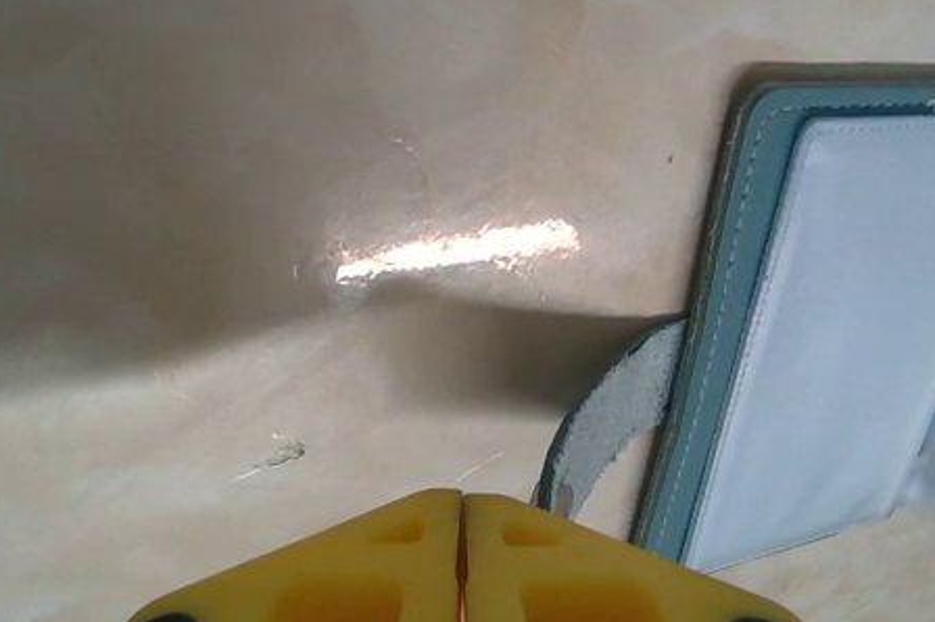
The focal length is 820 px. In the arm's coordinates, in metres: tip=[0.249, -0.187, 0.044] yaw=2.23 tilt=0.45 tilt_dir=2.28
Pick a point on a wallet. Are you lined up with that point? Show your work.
Wallet: pixel (904, 335)
Spot straight below the gripper: (369, 382)
Gap right in the image ≈ 0.103 m
Gap up in the image ≈ -0.013 m (measured parallel to the ground, though from here the point appears above the landing spot)
Image right, in the arm's axes = (cos(yaw), sin(yaw)) = (cos(2.23), sin(2.23)) = (-0.612, 0.790)
Image up, in the arm's axes = (-sin(yaw), cos(yaw)) = (-0.790, -0.612)
Move = gap right × image right + gap up × image up = 0.103 × (-0.612, 0.790) + (-0.013) × (-0.790, -0.612) = (-0.053, 0.089) m
Target = tip + move = (0.249, -0.187) + (-0.053, 0.089) = (0.196, -0.098) m
Length of the move = √((-0.053)² + 0.089²) = 0.104 m
Lined up (within 0.02 m)? 0.104 ≥ 0.02, so no
